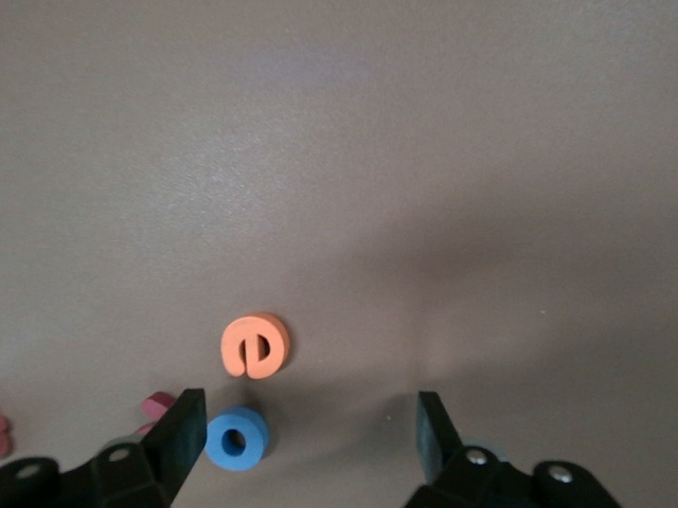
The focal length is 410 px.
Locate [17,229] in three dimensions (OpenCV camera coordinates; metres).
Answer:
(-0.141, -0.012, 0.176)

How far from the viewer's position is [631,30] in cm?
14.0

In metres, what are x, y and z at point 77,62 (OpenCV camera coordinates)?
(-0.107, -0.079, 0.165)

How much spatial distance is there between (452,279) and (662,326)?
77 millimetres

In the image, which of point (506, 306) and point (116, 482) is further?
point (506, 306)

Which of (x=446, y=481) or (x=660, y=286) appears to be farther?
(x=660, y=286)

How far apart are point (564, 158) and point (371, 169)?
7.0 cm

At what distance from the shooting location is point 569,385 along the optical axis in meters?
0.15

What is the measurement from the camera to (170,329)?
0.565ft

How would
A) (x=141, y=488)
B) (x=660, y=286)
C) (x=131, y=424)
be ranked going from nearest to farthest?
1. (x=141, y=488)
2. (x=660, y=286)
3. (x=131, y=424)

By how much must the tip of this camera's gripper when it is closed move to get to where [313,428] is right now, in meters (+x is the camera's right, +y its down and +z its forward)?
(-0.001, 0.012, 0.005)

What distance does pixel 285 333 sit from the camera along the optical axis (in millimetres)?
163

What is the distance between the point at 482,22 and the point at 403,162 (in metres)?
0.06

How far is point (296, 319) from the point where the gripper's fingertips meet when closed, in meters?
0.04

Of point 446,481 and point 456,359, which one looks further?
point 456,359

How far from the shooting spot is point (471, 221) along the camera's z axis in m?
0.15

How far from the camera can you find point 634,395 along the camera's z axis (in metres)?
0.15

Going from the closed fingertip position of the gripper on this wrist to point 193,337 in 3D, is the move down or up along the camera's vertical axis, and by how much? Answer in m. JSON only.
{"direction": "up", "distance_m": 0.026}

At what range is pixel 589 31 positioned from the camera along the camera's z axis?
141 mm

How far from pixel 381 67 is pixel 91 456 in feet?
0.68

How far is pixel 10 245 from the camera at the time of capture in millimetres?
177

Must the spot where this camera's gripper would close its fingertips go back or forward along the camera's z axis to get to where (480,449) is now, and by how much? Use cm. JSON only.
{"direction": "back", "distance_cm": 5.4}

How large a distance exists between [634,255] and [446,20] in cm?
10.9

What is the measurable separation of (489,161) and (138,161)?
0.454 feet

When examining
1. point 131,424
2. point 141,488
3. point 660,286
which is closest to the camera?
point 141,488

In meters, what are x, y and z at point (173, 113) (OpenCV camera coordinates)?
(-0.067, -0.057, 0.163)

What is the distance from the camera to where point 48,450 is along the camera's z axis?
185 millimetres
